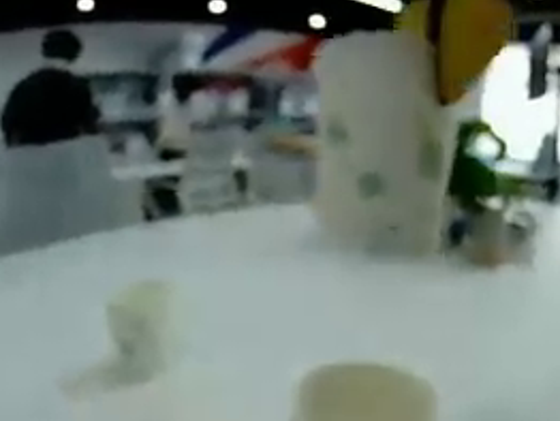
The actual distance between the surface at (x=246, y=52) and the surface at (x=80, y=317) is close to 5.6 m.
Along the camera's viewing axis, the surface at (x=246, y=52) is 5.7 m out.
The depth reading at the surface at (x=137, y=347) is 0.4 m.
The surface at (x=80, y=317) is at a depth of 0.6 m.
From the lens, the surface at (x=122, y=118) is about 5.0 m away.
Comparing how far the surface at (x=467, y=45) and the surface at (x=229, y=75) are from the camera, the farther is the surface at (x=229, y=75).
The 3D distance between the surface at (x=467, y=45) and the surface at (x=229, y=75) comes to 5.8 m.
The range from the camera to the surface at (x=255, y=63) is 5.8 m.
